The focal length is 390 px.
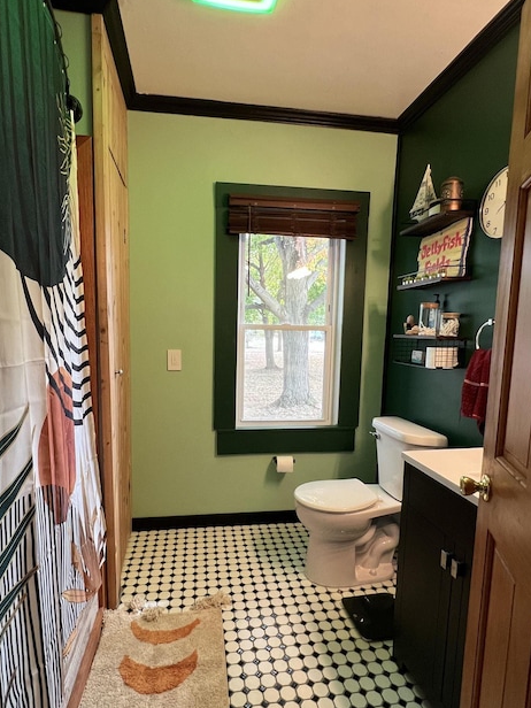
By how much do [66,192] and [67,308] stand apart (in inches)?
14.5

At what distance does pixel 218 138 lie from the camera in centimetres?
232

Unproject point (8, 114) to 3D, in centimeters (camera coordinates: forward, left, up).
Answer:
(83, 54, 50)

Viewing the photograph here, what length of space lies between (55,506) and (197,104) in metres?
2.19

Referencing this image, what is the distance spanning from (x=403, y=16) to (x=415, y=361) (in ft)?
4.82

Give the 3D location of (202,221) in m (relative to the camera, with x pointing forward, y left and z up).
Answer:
(2.33, 0.38, 0.76)

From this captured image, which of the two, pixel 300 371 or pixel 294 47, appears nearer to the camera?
pixel 294 47

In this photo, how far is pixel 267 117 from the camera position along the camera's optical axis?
7.71 ft

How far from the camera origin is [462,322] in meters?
1.87

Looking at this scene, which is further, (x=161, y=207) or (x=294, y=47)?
(x=161, y=207)

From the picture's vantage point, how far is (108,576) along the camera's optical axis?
1648 millimetres

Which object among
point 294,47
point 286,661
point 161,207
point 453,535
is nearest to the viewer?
point 453,535

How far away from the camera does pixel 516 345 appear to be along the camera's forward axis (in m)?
0.85

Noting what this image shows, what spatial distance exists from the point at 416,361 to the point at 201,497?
60.0 inches

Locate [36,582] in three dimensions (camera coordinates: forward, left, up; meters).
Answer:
(0.88, 0.56, -0.56)

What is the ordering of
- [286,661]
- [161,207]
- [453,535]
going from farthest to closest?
[161,207], [286,661], [453,535]

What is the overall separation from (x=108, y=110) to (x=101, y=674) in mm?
2168

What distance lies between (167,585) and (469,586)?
141 centimetres

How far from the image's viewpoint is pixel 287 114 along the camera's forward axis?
92.7 inches

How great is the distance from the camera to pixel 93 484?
134cm

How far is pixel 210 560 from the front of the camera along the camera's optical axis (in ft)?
6.79

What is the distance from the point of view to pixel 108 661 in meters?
1.38

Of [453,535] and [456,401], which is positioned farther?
[456,401]
